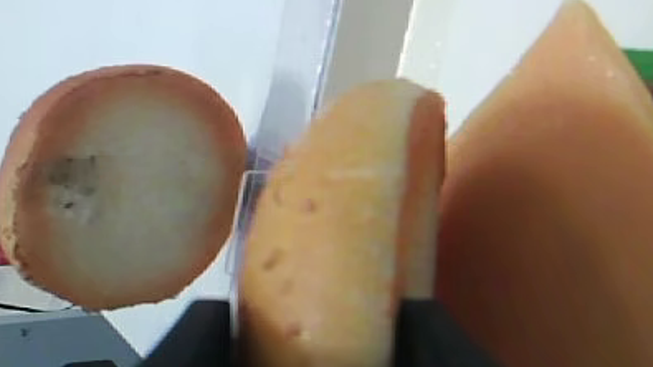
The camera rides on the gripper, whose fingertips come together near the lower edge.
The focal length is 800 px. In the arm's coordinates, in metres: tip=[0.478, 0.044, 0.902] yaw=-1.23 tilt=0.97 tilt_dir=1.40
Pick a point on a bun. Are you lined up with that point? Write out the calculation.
Bun: pixel (118, 182)
Going straight down, the gripper lands at: (539, 322)
Error right in the picture ≈ -0.176 m
Error up in the picture ≈ 0.033 m
Picture right, in the arm's axes = (cos(yaw), sin(yaw)) = (cos(-1.23), sin(-1.23)) = (0.334, -0.942)
Picture up, in the arm's axes = (-sin(yaw), cos(yaw)) = (0.942, 0.334)
Move = error right × picture right + error up × picture up = -0.176 × (0.334, -0.942) + 0.033 × (0.942, 0.334) = (-0.028, 0.177) m
Target = tip + move = (0.478, 0.044) + (-0.028, 0.177) = (0.450, 0.221) m
Distance to move = √((-0.028)² + 0.177²) = 0.179 m
Lined up (within 0.02 m)? 0.179 ≥ 0.02, so no
